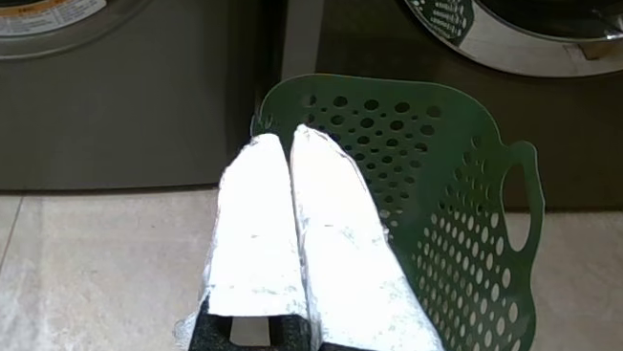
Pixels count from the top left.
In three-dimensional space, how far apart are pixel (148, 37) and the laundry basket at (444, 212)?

It's about 464 mm.

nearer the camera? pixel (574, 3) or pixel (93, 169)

I'd say pixel (574, 3).

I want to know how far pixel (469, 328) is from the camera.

Roughly 739 mm from the viewpoint.

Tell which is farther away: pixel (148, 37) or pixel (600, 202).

Pixel (600, 202) is farther.

